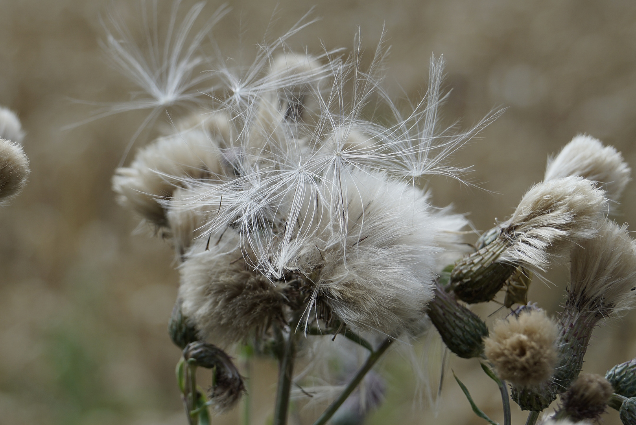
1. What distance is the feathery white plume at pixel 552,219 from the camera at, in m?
0.103 m
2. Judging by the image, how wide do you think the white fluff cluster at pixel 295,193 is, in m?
0.063 m
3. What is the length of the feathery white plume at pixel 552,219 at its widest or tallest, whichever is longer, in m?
0.021 m
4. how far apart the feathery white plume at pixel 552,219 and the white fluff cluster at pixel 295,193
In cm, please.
4.7 cm
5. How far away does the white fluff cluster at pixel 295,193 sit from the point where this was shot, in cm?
11.8 cm
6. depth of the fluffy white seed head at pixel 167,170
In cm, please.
12.7 cm
